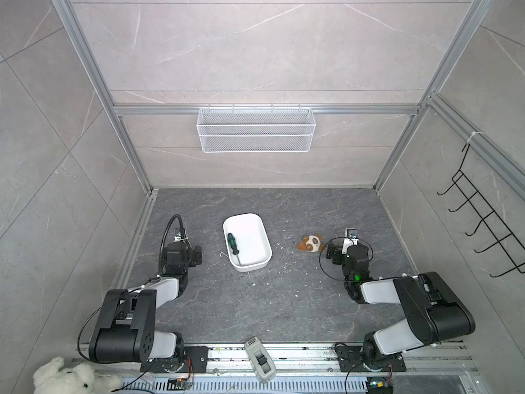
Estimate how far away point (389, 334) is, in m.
0.599
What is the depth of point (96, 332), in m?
0.436
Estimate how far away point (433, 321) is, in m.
0.447
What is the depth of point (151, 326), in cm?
46.8
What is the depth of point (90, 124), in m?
0.833
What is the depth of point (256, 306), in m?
0.859
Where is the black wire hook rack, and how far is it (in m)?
(462, 179), 0.778 m
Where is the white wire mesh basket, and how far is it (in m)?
(217, 132), 0.900 m
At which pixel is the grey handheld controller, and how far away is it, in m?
(259, 357), 0.720 m
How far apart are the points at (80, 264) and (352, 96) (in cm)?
112.3
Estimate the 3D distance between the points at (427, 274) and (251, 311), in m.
0.549
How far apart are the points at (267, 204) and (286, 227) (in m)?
0.151
